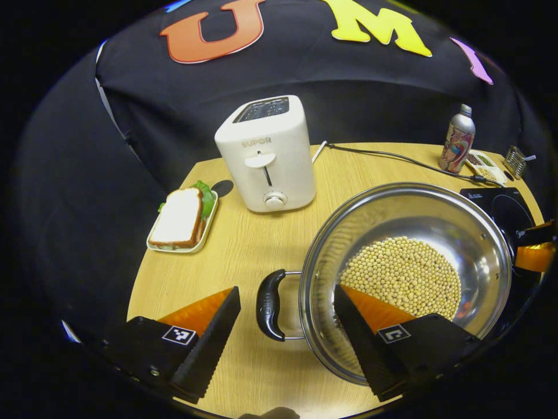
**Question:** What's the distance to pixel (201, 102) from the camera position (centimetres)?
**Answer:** 39.1

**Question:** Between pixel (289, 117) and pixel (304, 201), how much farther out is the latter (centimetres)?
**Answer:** 7.7

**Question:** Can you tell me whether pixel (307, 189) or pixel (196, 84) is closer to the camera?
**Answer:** pixel (307, 189)

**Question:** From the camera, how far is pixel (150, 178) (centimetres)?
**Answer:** 51.3

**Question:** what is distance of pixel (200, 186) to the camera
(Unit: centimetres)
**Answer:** 32.9

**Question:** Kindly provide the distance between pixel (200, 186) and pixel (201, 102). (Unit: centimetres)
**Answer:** 28.8

